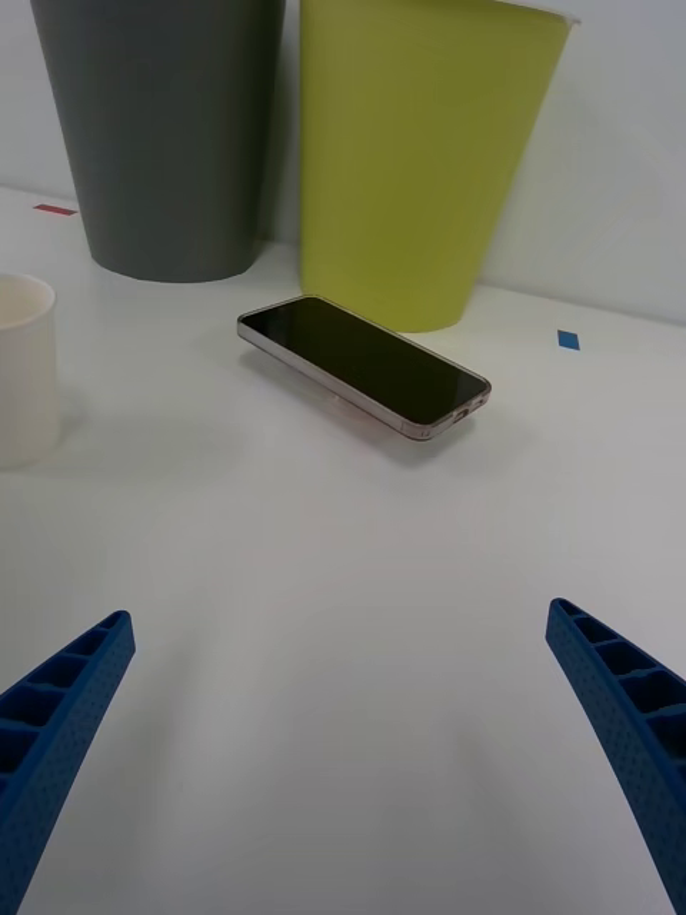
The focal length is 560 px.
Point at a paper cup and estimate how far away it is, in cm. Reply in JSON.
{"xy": [22, 373], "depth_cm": 27.2}
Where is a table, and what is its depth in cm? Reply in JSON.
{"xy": [345, 574], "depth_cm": 26.6}
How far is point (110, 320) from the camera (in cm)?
43.3
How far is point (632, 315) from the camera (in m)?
0.595
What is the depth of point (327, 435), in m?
0.353
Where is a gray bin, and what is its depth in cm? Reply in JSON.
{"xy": [163, 129], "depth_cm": 41.6}
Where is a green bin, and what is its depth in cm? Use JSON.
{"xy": [422, 157], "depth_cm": 39.0}
